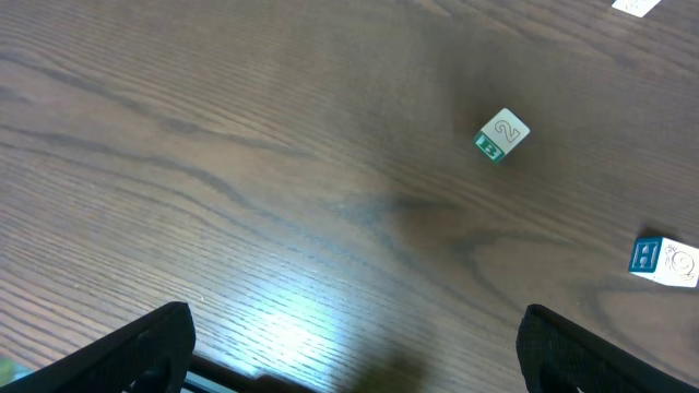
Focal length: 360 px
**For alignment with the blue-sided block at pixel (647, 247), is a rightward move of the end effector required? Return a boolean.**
true

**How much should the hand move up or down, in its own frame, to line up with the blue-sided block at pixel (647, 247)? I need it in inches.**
down 3.6 inches

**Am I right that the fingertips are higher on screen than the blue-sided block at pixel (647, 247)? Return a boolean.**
false

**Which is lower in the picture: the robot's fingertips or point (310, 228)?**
the robot's fingertips

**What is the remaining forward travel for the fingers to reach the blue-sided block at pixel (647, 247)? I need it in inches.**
around 6.7 inches

